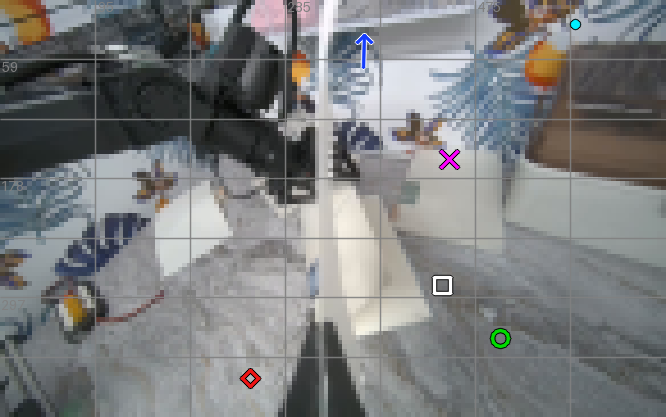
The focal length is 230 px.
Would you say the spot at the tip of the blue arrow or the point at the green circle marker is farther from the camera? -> the spot at the tip of the blue arrow
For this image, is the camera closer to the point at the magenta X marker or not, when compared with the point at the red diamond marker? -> no
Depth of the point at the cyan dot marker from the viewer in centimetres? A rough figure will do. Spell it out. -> thirty-nine centimetres
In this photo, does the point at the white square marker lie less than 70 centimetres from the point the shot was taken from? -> yes
